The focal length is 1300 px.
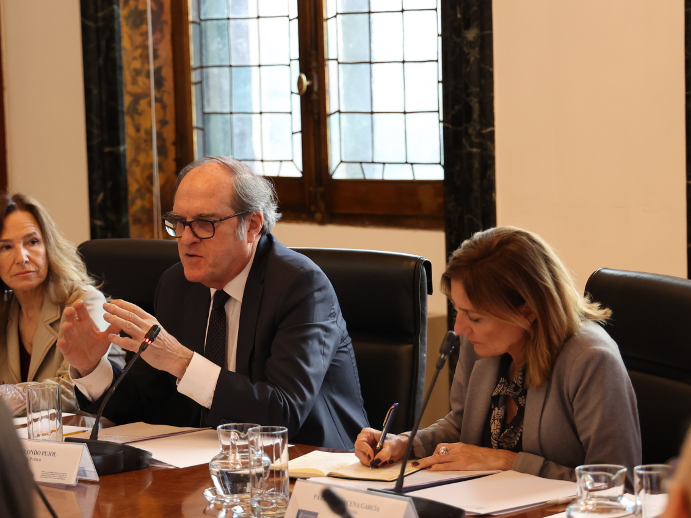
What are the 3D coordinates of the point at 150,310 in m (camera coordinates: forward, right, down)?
(3.53, -0.53, 0.14)

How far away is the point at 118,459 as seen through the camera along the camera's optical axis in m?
2.38

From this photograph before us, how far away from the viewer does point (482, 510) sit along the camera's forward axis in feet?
6.68

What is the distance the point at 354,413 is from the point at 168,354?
18.8 inches

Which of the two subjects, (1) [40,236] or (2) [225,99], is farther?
(2) [225,99]

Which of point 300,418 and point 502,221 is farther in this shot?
point 502,221

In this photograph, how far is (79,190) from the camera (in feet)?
18.0

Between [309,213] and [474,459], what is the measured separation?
275 centimetres

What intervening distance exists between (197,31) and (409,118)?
1.10 meters

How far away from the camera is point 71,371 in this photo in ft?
9.96

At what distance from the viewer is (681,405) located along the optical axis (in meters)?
2.54

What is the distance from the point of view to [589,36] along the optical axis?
13.1 feet

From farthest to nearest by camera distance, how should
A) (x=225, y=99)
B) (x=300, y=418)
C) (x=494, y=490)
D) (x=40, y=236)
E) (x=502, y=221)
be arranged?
(x=225, y=99)
(x=502, y=221)
(x=40, y=236)
(x=300, y=418)
(x=494, y=490)

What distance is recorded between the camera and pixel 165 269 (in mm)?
3454

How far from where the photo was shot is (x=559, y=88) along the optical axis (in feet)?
13.4

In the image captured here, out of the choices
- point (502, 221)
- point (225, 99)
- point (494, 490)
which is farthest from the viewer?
point (225, 99)

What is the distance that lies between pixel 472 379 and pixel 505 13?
186 cm

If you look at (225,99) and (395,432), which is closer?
(395,432)

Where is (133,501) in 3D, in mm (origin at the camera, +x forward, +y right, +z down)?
(2172, -359, 411)

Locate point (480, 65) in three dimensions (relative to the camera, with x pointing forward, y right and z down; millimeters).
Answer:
(4250, 439, -628)

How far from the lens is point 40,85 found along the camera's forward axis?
5611mm

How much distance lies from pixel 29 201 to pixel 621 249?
5.82 feet

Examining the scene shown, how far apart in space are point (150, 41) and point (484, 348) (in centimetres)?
317
